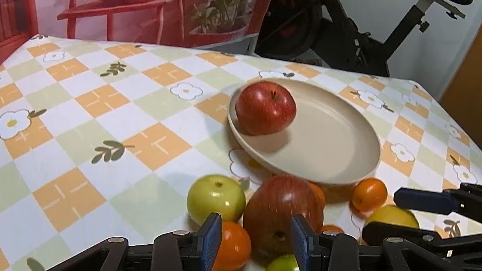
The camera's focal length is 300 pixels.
[request] If each half of the frame held a separate inventory, which half's inventory, right or left, would be missing the checked flower cloth at 83,121?
[reply] Right
[request] Using a camera frame where z increases straight out from the lens, is the z value of the bright red apple at 265,109 smaller than that of the large dull-red apple at 282,212?
[reply] No
[request] To slide the beige plate at 339,137 away from the centre of the photo, which side of it should you push on, left or right?
[reply] Left
[request] Relative to the bright red apple at 265,109, does the large dull-red apple at 282,212 belong to the background or the foreground of the shot?
[reply] The foreground
